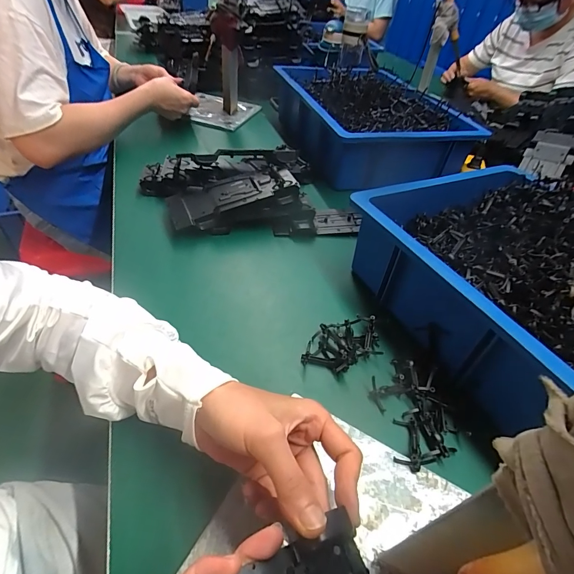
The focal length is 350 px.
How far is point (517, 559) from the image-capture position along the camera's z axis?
11.4cm

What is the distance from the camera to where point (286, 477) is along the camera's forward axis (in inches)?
8.20

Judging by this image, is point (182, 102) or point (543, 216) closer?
point (543, 216)

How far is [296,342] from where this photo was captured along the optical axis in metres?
0.392

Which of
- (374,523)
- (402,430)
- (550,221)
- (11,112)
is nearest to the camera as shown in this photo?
(374,523)

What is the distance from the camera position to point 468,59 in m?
1.481

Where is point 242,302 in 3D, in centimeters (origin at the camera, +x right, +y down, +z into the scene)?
(-5.5, 1.9, 43.5)

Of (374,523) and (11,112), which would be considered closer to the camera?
(374,523)

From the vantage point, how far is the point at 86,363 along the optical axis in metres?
0.282

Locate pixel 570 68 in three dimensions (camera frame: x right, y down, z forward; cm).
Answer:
(93.5, -72.2, 115.0)

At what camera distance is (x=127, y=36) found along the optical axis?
141.0cm

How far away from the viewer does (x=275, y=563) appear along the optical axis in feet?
0.639

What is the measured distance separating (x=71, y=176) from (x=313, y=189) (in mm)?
533

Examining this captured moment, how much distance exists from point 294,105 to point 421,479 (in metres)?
0.940

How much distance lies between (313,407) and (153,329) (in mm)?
155

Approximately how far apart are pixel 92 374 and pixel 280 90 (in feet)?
2.991

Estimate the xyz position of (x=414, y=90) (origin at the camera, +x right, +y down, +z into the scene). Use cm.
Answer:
(29.9, -46.3, 81.9)

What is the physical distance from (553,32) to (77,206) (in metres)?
1.593

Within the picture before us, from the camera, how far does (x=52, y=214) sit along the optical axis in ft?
2.586

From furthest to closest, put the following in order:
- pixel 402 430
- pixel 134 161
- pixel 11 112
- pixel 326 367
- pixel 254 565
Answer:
pixel 134 161, pixel 11 112, pixel 326 367, pixel 402 430, pixel 254 565

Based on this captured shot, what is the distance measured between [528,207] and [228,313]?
1.312 feet

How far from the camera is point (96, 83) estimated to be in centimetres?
72.0
